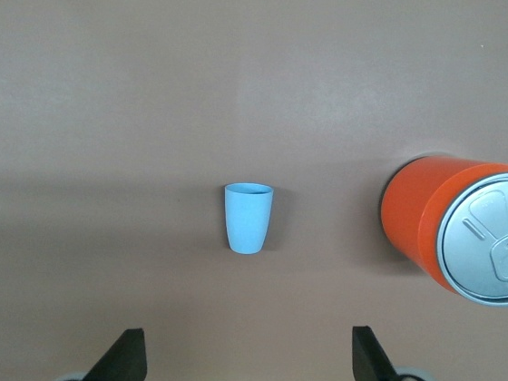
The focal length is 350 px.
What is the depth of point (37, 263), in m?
0.646
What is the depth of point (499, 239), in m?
0.414
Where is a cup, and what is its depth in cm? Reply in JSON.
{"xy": [249, 200], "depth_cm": 55.5}
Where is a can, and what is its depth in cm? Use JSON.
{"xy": [476, 223], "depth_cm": 41.2}
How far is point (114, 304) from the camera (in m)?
0.661
